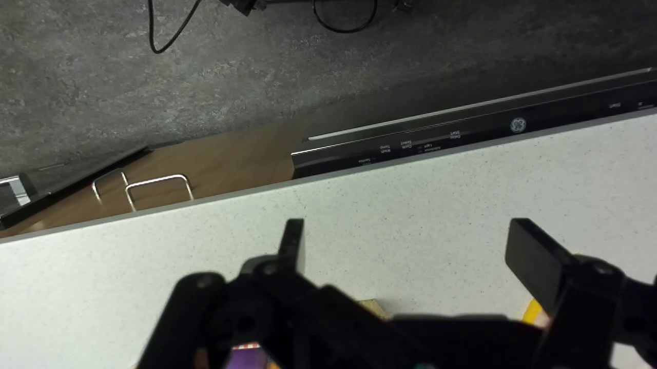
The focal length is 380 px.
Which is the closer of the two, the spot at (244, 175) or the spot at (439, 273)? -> the spot at (439, 273)
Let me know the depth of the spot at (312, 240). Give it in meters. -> 0.523 m
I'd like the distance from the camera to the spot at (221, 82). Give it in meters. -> 1.295 m
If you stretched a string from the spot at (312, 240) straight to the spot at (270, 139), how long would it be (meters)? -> 0.464 m
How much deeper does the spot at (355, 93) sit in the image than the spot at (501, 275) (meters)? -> 0.738 m
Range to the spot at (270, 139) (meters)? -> 0.929 m
